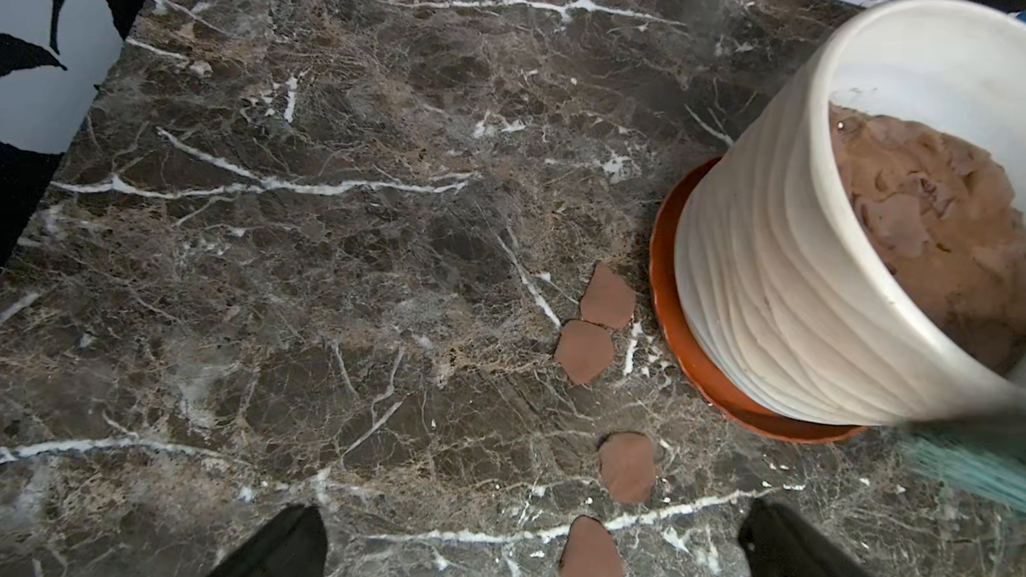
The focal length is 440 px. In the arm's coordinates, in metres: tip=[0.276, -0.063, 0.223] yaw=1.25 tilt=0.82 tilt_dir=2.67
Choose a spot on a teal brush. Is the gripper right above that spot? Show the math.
Teal brush: at (1021, 448)
Going straight down, the gripper lands at: (484, 468)
Error right in the picture ≈ 0.200 m
Error up in the picture ≈ 0.013 m
Picture right, in the arm's axes = (cos(yaw), sin(yaw)) = (cos(1.25), sin(1.25)) = (0.315, 0.949)
Picture up, in the arm's axes = (-sin(yaw), cos(yaw)) = (-0.949, 0.315)
Move = error right × picture right + error up × picture up = 0.200 × (0.315, 0.949) + 0.013 × (-0.949, 0.315) = (0.051, 0.194) m
New position = tip + move = (0.276, -0.063) + (0.051, 0.194) = (0.327, 0.131) m
Distance to move = √(0.051² + 0.194²) = 0.201 m
Lined up (within 0.02 m)? 0.201 ≥ 0.02, so no
